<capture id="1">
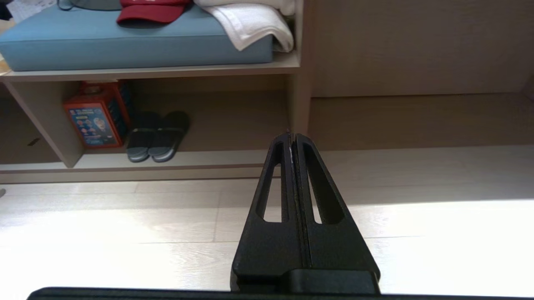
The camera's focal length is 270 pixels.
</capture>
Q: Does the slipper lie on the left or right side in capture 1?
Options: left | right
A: left
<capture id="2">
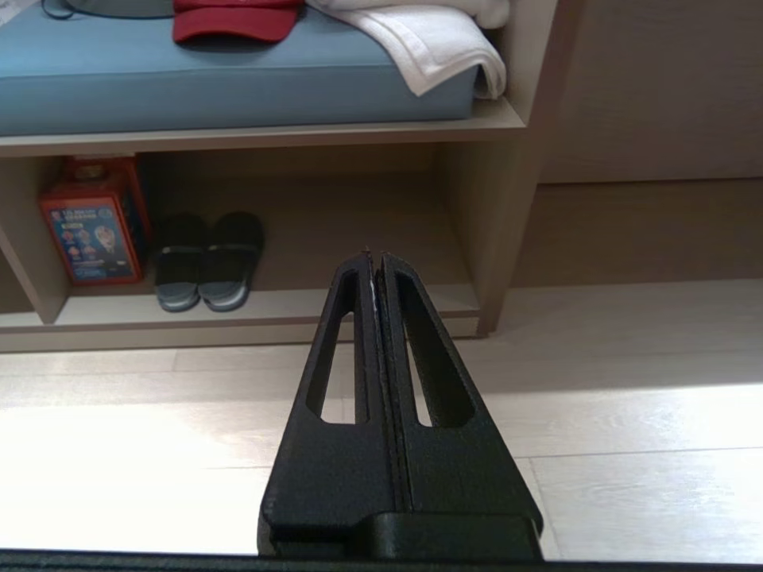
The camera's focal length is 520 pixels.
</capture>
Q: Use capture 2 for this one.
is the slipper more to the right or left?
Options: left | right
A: left
